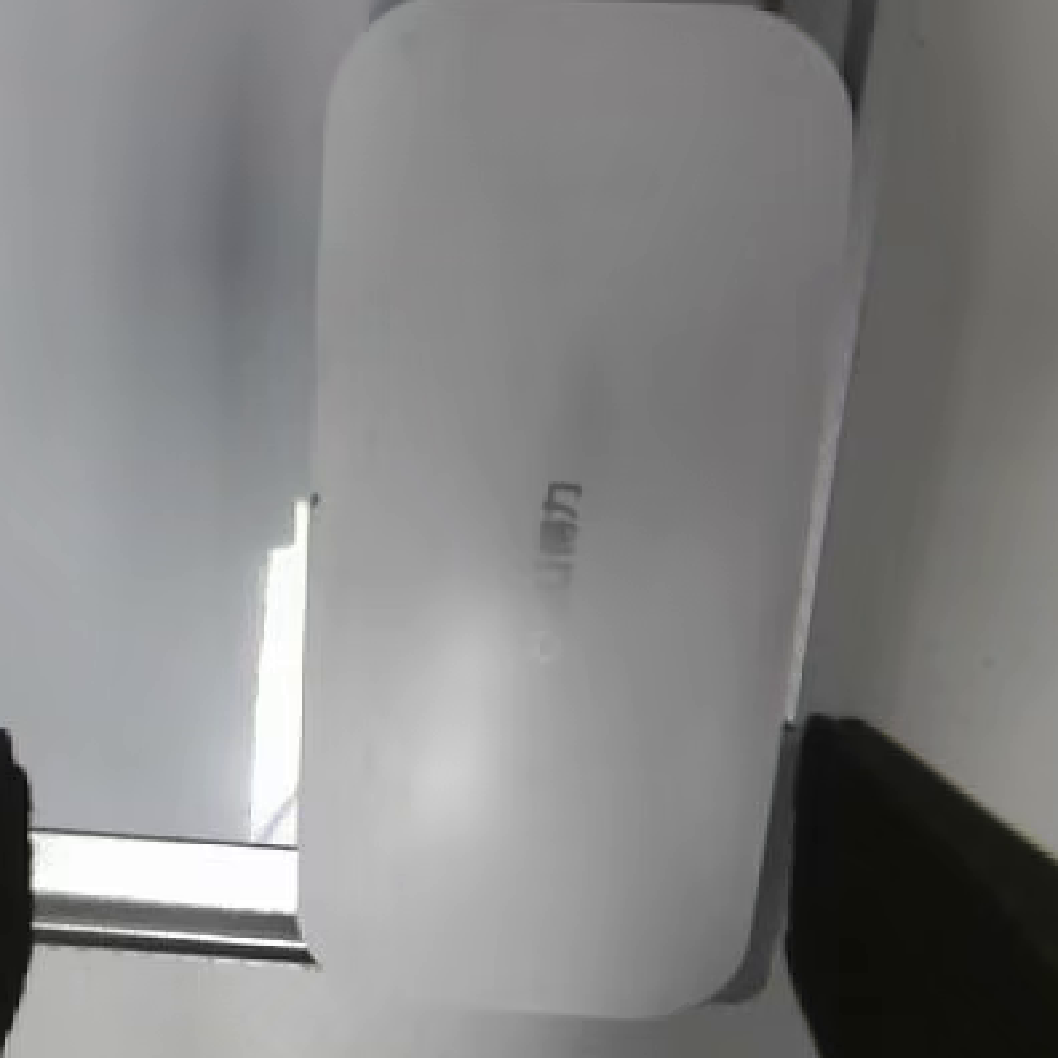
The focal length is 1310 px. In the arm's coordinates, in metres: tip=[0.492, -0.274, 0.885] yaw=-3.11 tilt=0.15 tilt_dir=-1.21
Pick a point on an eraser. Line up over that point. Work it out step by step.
Eraser: pixel (559, 348)
Spot straight below the gripper: (415, 631)
Error right in the image ≈ 0.018 m
Error up in the image ≈ 0.035 m
Image right, in the arm's axes = (cos(yaw), sin(yaw)) = (cos(-3.11), sin(-3.11)) = (-1.000, -0.032)
Image up, in the arm's axes = (-sin(yaw), cos(yaw)) = (0.032, -1.000)
Move = error right × image right + error up × image up = 0.018 × (-1.000, -0.032) + 0.035 × (0.032, -1.000) = (-0.017, -0.036) m
Goal = tip + move = (0.492, -0.274) + (-0.017, -0.036) = (0.475, -0.310) m
Length of the move = √((-0.017)² + (-0.036)²) = 0.040 m
Lined up before moving (within 0.02 m)? 0.040 ≥ 0.02, so no
